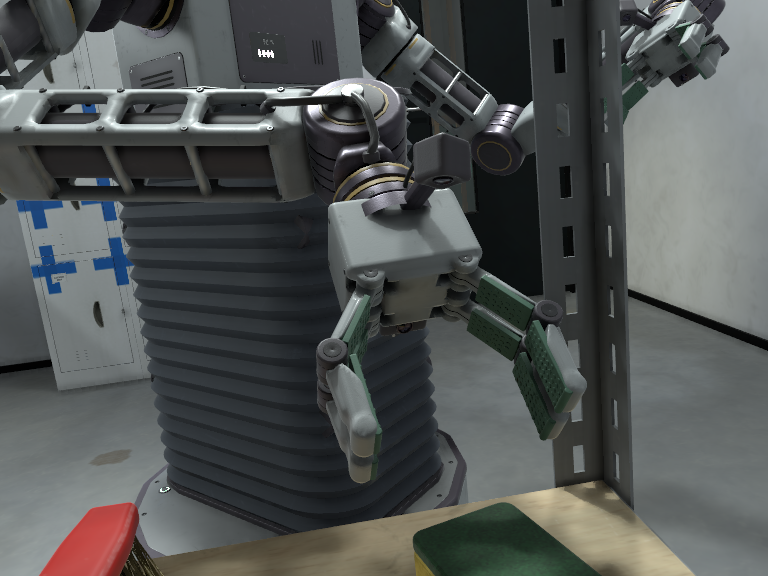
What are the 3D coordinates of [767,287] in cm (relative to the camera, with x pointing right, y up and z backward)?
(131.7, 0.2, -216.9)

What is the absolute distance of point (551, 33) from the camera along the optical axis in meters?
0.38

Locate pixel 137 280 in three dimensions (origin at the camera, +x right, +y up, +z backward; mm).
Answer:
(-406, 12, -1040)

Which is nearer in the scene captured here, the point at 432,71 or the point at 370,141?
the point at 370,141

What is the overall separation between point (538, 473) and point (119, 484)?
1123 mm

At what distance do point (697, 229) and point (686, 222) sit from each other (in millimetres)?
76

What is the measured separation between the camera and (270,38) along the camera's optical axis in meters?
0.90

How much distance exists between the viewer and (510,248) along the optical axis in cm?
323.1

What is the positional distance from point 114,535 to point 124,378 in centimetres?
248.8

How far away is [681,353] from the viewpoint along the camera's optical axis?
225.7cm

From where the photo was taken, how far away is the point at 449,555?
0.32 meters

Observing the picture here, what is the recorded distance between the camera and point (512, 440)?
1.74 m

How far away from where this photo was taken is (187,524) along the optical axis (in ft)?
3.32

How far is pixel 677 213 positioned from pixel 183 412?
2.28m

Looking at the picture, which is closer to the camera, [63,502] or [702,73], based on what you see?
[702,73]

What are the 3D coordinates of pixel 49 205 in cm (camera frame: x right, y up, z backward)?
(-129.8, 32.0, -245.1)

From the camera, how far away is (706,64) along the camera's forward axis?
27.31 inches

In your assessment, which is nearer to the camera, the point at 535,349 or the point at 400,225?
the point at 535,349

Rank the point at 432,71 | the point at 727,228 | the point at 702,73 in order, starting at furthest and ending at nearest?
the point at 727,228 → the point at 432,71 → the point at 702,73

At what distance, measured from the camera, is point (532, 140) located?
113.2 centimetres

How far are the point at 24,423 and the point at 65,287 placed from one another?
0.55 m

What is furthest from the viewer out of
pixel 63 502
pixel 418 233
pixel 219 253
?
pixel 63 502

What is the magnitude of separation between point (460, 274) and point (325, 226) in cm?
48.8
